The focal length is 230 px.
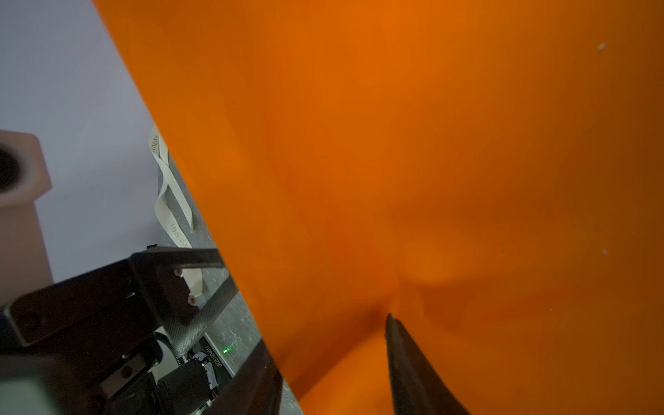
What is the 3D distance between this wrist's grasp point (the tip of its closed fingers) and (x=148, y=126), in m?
0.539

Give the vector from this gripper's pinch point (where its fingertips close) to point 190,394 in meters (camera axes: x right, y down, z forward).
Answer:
(-0.200, 0.203, 0.230)

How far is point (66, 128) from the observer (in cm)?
37.9

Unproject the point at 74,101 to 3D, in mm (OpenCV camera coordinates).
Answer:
(-420, -148, 375)

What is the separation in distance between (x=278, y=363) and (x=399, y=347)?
4.1 cm

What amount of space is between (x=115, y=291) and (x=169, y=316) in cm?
3.3

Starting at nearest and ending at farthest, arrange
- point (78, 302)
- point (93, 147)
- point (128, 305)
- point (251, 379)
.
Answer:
point (251, 379), point (78, 302), point (128, 305), point (93, 147)

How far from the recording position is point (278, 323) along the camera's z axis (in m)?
0.095

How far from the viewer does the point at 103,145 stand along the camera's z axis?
418 millimetres

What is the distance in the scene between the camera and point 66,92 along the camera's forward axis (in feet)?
1.200

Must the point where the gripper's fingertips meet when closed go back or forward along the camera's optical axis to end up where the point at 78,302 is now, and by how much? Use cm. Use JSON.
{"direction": "forward", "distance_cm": 2.7}

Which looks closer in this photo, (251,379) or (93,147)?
(251,379)

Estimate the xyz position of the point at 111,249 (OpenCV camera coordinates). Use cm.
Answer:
(-46.7, 9.7, 48.5)

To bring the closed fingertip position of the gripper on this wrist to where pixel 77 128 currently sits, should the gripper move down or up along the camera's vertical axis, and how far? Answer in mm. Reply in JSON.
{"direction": "up", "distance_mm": 162}

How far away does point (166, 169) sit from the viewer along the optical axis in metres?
0.417

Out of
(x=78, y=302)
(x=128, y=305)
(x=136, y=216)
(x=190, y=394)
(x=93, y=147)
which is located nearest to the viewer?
(x=78, y=302)

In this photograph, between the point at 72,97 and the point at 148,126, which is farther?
the point at 148,126

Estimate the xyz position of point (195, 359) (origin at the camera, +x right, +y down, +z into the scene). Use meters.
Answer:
(-0.218, 0.233, 0.363)

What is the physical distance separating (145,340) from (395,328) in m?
0.163

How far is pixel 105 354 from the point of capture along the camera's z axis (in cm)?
12.8

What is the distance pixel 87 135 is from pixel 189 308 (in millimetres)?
443

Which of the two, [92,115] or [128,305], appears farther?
[92,115]

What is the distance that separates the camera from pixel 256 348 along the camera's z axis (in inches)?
2.96

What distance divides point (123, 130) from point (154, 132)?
51mm

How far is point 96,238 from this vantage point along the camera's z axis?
1.510 feet

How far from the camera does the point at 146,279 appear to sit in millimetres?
149

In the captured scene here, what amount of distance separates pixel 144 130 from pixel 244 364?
1.762 ft
